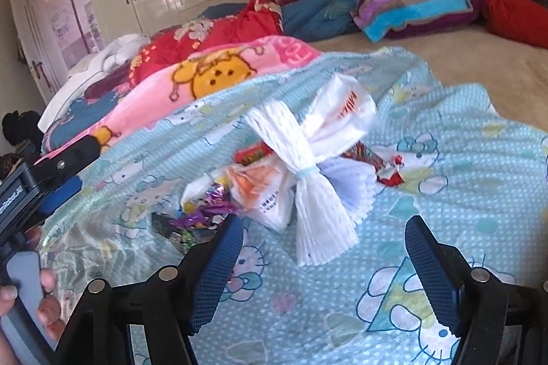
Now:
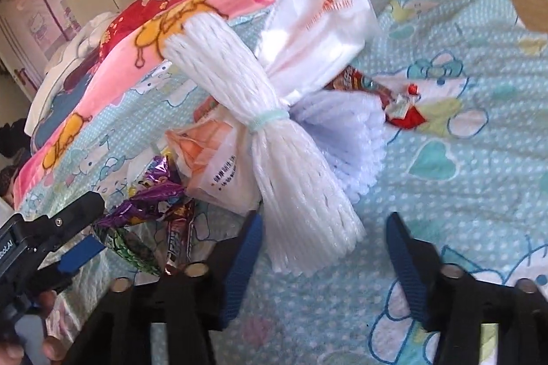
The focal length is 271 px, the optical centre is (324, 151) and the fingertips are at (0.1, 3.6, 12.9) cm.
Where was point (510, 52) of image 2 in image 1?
[474, 134]
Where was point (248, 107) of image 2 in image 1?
[298, 163]
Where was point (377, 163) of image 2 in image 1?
[369, 205]
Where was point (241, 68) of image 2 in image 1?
[296, 139]
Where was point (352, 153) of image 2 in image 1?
[354, 198]
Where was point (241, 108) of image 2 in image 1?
[294, 163]
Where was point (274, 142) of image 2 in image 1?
[312, 186]
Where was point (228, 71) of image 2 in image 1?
[289, 140]
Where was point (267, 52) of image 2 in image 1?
[308, 129]
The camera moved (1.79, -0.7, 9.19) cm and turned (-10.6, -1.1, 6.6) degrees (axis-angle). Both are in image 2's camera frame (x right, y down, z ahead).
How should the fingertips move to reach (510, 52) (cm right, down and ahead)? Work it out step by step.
Match in image 1: (474, 134)
Lens distortion: too large to triangulate
Depth ≈ 18.0 cm
Right of the camera ≈ 16.0 cm
Down from the camera ≈ -8.5 cm
From the fingertips = (right, down, depth) - fingertips = (16.0, -8.5, 18.0) - (0.1, 3.6, 12.9) = (15.9, -12.1, 5.1) cm
Between the fingers? no
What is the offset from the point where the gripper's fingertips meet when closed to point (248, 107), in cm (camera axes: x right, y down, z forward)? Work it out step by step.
Match in image 1: (298, 163)
Lens distortion: small
Corrected for the turn = (298, 163) rotated by (10.6, 1.1, -6.6) degrees = (302, 115)
Parallax in x = 302 - 248 = 54 px
Pixels from centre = 302 - 324 = -22 px
Depth = (focal length × move right - pixels from centre × move ahead) / parallax = (271 × 1.79 - (-22) × 9.19) / 54 = (485.09 - (-202.18)) / 54 = 687.27 / 54 = 12.7 cm
Right of the camera = (x - centre x) × depth / focal length = (248 - 324) × 12.7 / 271 = -3.6 cm
Down from the camera = (y - centre y) × depth / focal length = (107 - 151) × 12.7 / 271 = -2.1 cm
From the fingertips = (right, down, depth) - fingertips = (-3.6, -2.1, 12.7) - (0.1, 3.6, 12.9) = (-3.7, -5.7, -0.2) cm
Between the fingers? no
